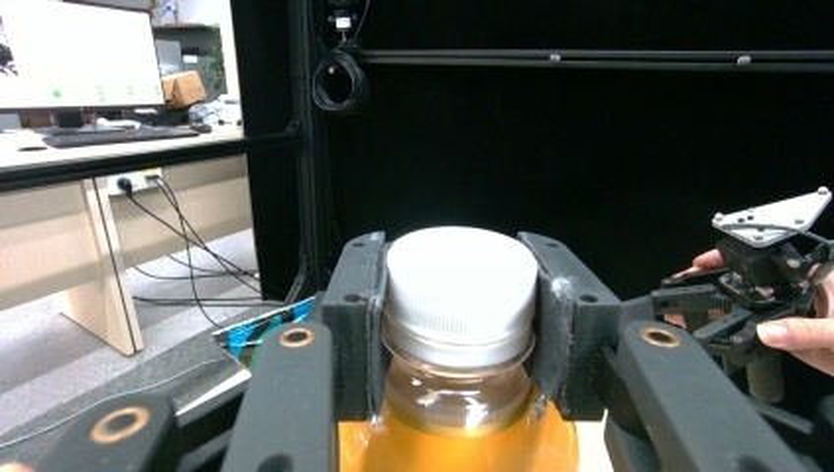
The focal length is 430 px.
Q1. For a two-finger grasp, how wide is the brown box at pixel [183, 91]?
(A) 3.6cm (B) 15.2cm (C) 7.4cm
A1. B

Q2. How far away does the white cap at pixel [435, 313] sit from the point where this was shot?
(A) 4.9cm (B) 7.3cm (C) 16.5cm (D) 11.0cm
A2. B

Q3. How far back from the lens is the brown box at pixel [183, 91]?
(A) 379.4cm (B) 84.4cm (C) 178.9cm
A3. C

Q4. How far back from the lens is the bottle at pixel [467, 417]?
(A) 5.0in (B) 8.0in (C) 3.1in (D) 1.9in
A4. C

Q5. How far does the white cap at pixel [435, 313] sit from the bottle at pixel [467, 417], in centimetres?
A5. 2.2cm

